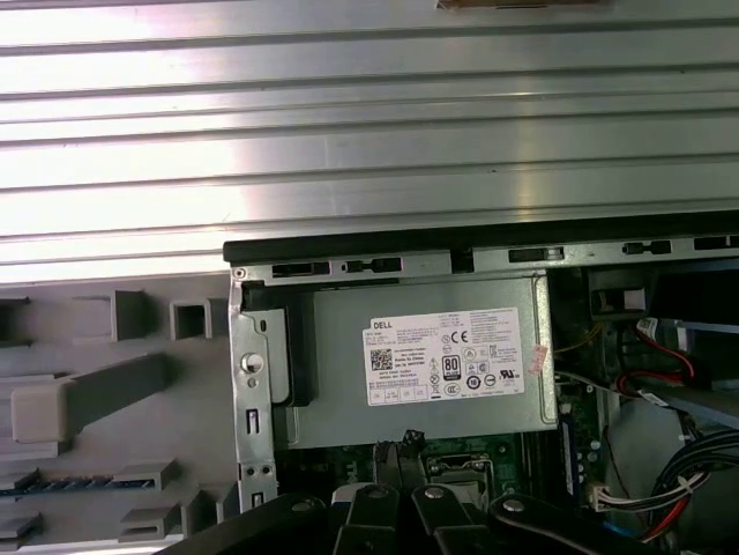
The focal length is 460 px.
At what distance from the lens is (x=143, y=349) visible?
0.370 metres

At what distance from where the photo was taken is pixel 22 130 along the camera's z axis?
1.253 ft

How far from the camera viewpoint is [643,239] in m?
0.218

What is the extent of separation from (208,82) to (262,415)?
0.303 meters

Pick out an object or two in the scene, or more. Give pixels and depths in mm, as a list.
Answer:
- thin bluish strip (57, 485): 355 mm

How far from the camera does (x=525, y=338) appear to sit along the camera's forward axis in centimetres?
22.5

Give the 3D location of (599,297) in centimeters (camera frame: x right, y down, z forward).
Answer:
(11.6, 0.7, 22.8)

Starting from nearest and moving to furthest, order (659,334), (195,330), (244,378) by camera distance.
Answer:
1. (244,378)
2. (659,334)
3. (195,330)

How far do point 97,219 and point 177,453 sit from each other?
205 millimetres

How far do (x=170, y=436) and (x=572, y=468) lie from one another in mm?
314

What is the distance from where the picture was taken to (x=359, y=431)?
222 millimetres

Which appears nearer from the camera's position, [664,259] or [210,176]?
[664,259]

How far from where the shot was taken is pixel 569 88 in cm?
39.2

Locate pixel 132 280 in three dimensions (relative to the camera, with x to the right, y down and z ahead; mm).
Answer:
(-194, -3, 375)

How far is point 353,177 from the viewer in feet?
1.263

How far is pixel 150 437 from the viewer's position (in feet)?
1.207

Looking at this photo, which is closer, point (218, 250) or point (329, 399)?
point (329, 399)
